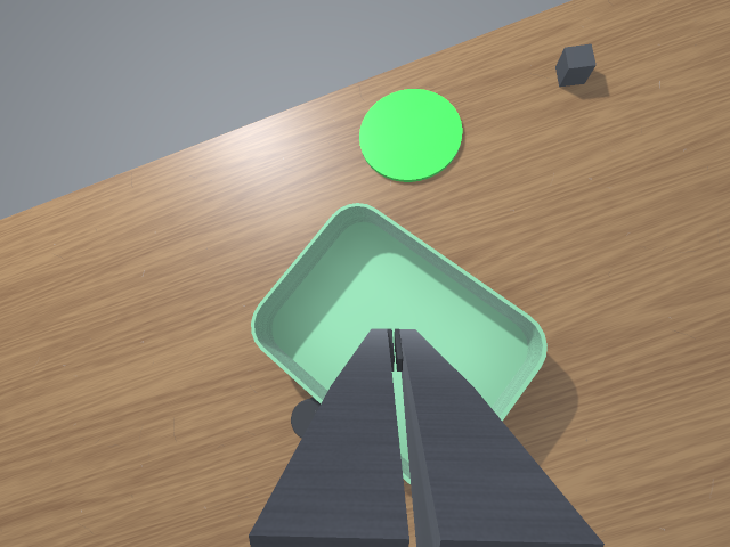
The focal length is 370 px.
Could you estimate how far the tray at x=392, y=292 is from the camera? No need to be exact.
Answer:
28 centimetres.
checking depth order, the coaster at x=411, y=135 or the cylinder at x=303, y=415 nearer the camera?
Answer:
The cylinder.
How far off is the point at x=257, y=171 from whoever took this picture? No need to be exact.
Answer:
32 centimetres.
